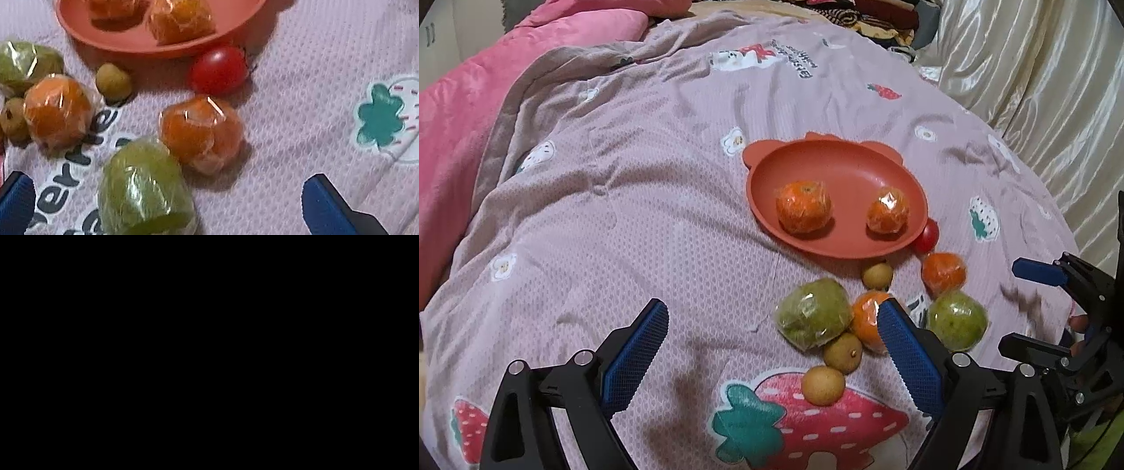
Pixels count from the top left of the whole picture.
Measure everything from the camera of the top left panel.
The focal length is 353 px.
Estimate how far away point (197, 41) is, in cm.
18.7
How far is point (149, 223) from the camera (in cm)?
13.1
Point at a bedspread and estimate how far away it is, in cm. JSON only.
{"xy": [373, 49], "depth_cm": 18.1}
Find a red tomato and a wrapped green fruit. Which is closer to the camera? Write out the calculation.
Red tomato: pixel (219, 69), depth ~ 18.1 cm
Wrapped green fruit: pixel (145, 199), depth ~ 13.6 cm
Compare the depths: 13.6 < 18.1
Closer to the camera: wrapped green fruit
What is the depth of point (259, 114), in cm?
18.0
